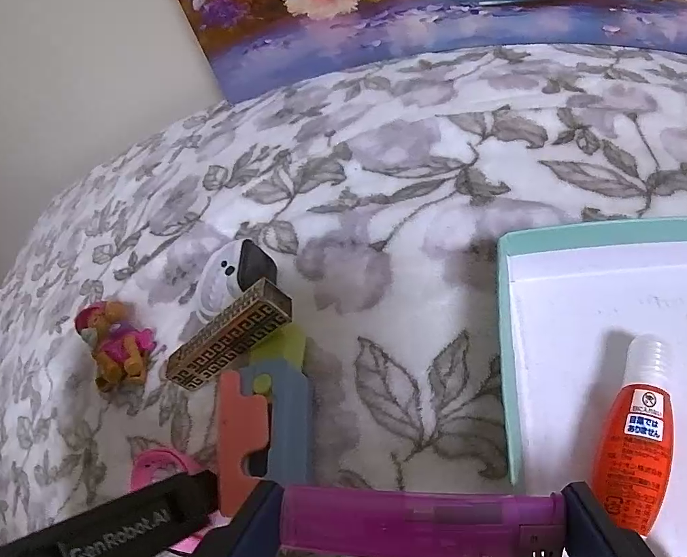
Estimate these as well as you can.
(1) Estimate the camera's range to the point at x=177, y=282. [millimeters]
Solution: 285mm.
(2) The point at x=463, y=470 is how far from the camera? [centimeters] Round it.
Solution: 14cm.
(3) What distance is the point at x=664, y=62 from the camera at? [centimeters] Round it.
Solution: 25cm.
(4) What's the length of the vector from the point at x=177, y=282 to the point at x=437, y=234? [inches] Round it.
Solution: 7in.
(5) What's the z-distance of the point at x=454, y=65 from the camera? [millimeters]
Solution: 326mm.
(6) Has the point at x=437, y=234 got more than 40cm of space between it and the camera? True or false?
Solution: False.
